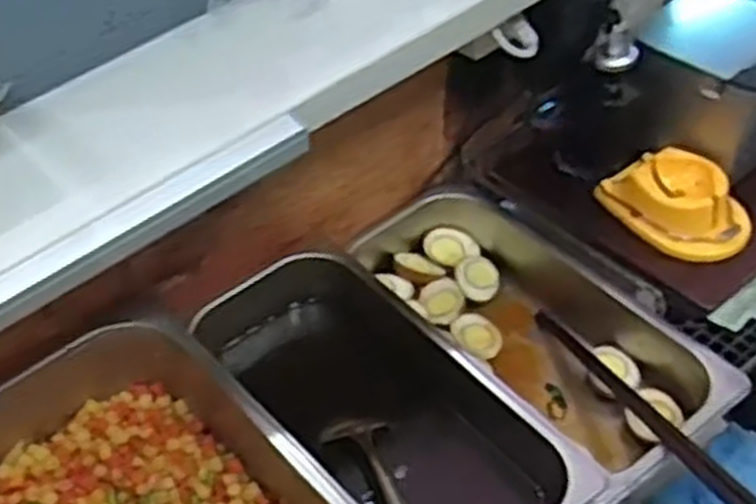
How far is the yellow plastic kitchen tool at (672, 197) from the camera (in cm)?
74.1
